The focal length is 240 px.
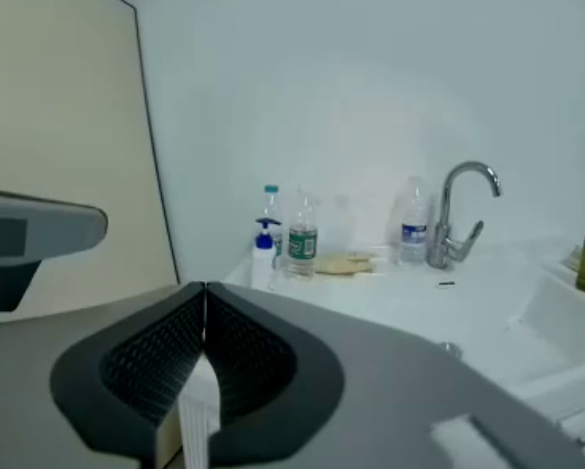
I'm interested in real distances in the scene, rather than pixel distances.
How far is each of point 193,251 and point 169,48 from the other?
0.78 m

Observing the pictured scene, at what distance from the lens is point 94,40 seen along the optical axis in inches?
17.06

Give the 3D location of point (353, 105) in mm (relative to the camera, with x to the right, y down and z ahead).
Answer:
(189, -346, 630)

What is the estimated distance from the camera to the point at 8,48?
19.1 cm

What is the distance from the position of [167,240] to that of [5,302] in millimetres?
762

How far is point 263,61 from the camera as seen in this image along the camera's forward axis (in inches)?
24.25

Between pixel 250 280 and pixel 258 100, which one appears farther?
pixel 258 100

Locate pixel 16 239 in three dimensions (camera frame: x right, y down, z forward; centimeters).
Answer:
(-12.4, 1.2, 6.7)

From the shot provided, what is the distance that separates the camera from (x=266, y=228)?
466 mm

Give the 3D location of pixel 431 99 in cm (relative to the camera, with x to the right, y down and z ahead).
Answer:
(41.0, -34.0, 59.8)

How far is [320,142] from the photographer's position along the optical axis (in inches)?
26.38

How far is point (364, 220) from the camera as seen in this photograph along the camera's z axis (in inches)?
28.11

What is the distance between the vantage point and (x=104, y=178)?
53.5 cm

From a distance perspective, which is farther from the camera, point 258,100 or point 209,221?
point 209,221

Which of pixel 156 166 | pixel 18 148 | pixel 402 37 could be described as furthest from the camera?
pixel 156 166

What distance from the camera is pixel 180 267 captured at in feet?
2.78

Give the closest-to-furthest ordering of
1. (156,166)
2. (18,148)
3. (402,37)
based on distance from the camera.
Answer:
(18,148) < (402,37) < (156,166)

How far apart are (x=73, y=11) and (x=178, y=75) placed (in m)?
0.45

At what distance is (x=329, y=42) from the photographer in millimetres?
581

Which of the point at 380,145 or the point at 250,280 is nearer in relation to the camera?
the point at 250,280

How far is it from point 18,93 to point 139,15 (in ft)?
2.27

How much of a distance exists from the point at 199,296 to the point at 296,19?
819mm

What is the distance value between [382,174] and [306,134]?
0.24 m
